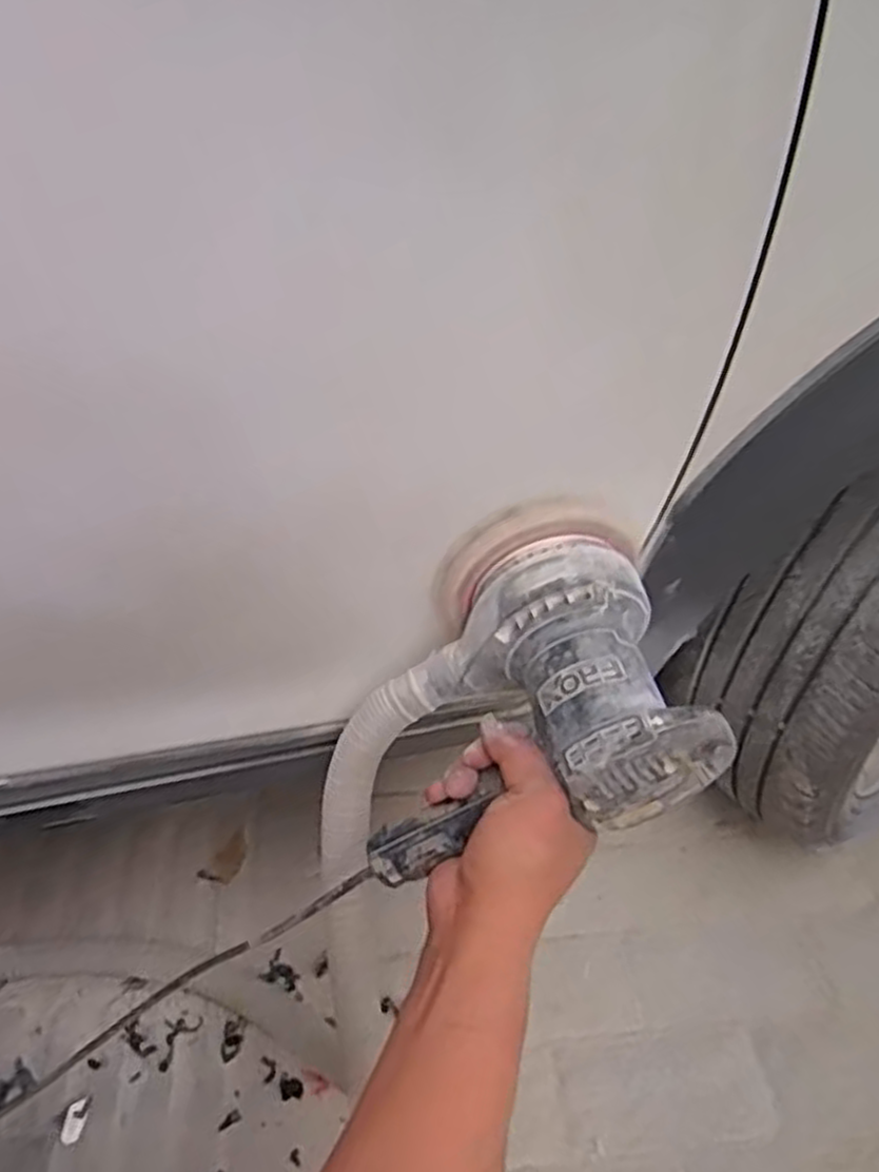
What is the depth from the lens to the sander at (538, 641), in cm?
53.9
